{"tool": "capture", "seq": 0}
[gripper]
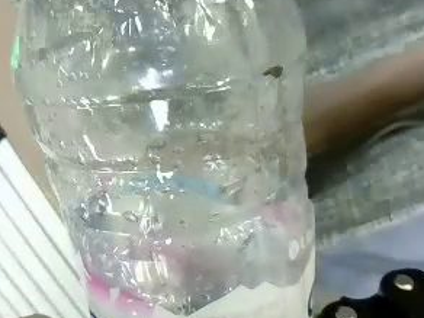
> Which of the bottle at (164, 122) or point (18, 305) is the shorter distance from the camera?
The bottle at (164, 122) is the nearer one.
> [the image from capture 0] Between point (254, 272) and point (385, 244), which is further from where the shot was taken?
Point (385, 244).
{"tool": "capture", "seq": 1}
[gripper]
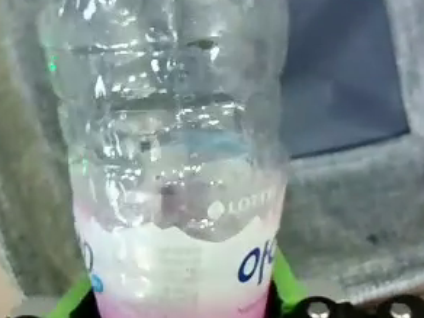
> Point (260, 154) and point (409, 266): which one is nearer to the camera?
Closer: point (260, 154)
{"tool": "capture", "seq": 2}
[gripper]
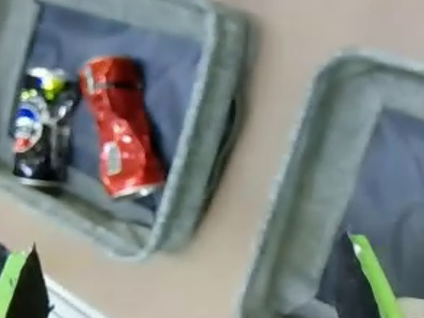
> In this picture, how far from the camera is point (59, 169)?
I'd say 50.8 cm.
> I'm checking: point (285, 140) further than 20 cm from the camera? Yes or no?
yes
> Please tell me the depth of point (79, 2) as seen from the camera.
Roughly 50.8 cm from the viewpoint.
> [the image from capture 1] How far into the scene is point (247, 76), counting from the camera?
Its depth is about 8.8 cm.
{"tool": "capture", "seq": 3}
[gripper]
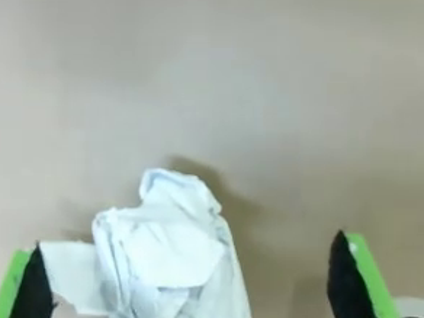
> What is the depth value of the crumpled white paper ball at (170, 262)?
It's 13.4 cm away.
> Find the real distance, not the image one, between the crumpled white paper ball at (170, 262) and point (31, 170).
7.0 cm
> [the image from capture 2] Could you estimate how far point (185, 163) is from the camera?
Depth: 39.2 cm.
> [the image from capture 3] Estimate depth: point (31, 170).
The camera is 17.7 cm from point (31, 170).
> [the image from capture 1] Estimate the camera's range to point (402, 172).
That's 26.1 cm.
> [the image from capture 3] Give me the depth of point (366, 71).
Point (366, 71) sits about 15.7 cm away.
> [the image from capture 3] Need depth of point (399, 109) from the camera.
Looks like 15.7 cm.
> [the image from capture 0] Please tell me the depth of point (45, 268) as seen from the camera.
The depth is 59.6 cm.
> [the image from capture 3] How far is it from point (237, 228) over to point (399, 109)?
Just about 6.3 cm.
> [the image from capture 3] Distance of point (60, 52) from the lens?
16.9 cm, roughly.
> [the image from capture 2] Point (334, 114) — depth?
I'd estimate 39.6 cm.
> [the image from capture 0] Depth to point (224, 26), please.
8.1 cm.
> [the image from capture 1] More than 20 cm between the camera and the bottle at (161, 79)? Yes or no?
no
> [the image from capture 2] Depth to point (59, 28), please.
I'd say 52.5 cm.
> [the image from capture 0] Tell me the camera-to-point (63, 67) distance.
Depth: 8.2 cm.
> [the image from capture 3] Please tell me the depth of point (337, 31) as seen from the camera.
Approximately 15.6 cm.
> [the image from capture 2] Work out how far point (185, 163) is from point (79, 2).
Straight line: 22.8 cm.
